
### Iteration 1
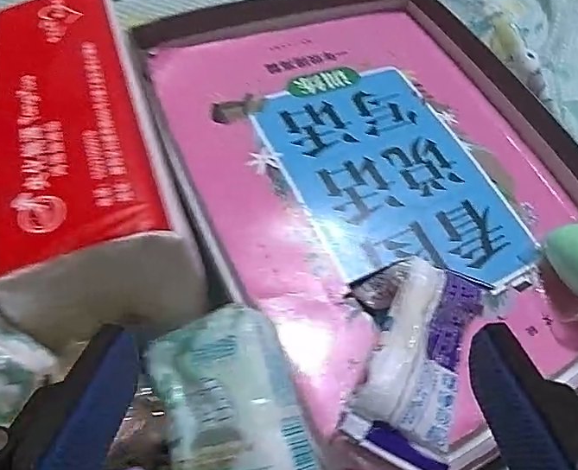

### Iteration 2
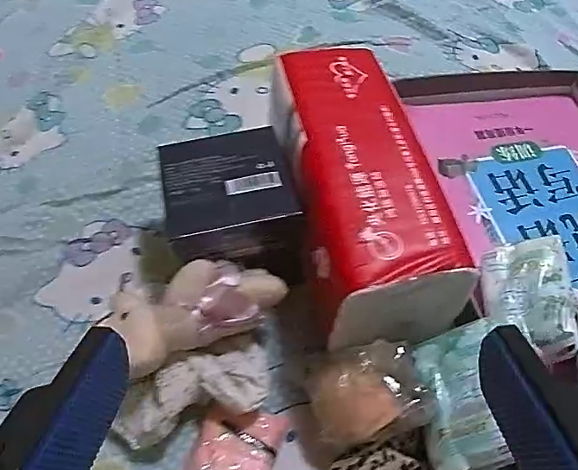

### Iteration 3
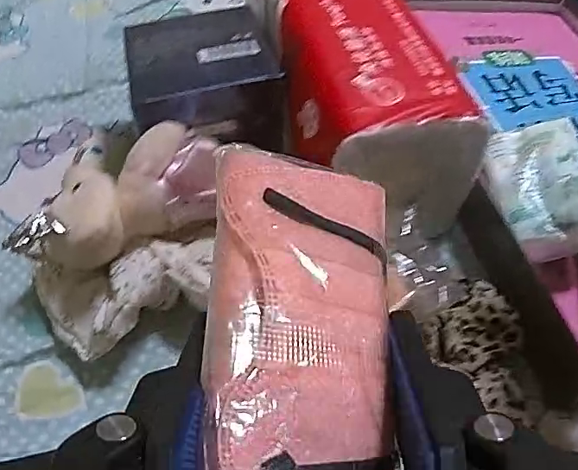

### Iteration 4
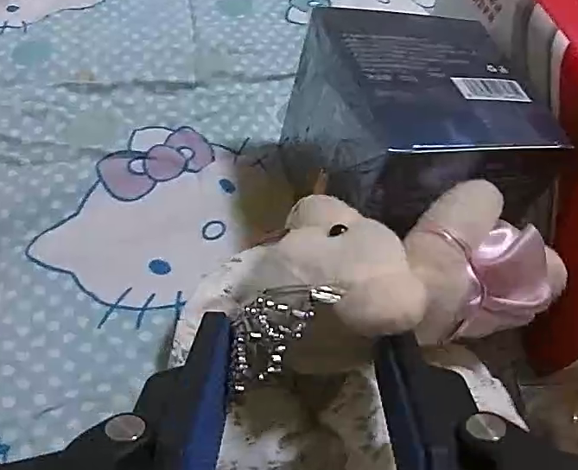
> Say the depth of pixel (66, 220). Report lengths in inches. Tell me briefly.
Pixel (66, 220) has a depth from the camera of 6.5 inches.
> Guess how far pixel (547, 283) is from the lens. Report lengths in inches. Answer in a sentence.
Relative to the camera, pixel (547, 283) sits at a depth of 5.4 inches.
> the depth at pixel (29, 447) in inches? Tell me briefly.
Looking through the camera, pixel (29, 447) is about 4.8 inches away.
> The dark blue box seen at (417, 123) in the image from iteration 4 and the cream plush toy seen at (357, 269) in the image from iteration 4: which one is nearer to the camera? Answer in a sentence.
Weighing the dark blue box seen at (417, 123) in the image from iteration 4 against the cream plush toy seen at (357, 269) in the image from iteration 4 for camera distance, the nearer is the cream plush toy.
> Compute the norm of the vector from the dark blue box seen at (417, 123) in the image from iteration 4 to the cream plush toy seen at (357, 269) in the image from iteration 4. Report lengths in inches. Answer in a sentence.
From the dark blue box seen at (417, 123) in the image from iteration 4 to the cream plush toy seen at (357, 269) in the image from iteration 4 it is 2.3 inches.
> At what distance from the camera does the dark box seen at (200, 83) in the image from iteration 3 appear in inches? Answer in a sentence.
The camera depth at the dark box seen at (200, 83) in the image from iteration 3 is 9.4 inches.
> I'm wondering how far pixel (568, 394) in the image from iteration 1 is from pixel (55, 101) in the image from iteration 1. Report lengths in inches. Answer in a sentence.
Between pixel (55, 101) in the image from iteration 1 and pixel (568, 394) in the image from iteration 1, the distance is 8.3 inches.
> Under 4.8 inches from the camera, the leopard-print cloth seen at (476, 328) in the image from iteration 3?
no
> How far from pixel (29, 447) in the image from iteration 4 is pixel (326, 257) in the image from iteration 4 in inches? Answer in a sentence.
The segment joining pixel (326, 257) in the image from iteration 4 and pixel (29, 447) in the image from iteration 4 has a length of 3.7 inches.
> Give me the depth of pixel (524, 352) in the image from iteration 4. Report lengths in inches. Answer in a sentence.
The camera is separated from pixel (524, 352) in the image from iteration 4 by 7.4 inches.
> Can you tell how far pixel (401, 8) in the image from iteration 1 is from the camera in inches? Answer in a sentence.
By my estimate, pixel (401, 8) in the image from iteration 1 is 15.2 inches from the camera.
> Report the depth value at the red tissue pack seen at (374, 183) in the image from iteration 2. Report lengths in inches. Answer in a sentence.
The z-distance from the camera to the red tissue pack seen at (374, 183) in the image from iteration 2 is 10.8 inches.
